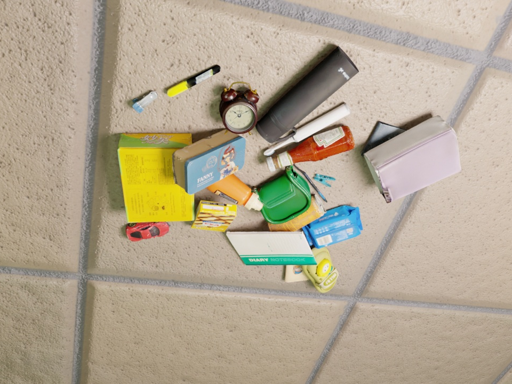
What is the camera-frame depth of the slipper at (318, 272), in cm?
136.8
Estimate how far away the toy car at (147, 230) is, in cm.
122.9
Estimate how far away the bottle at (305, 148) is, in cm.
112.8
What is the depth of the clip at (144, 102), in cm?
102.0
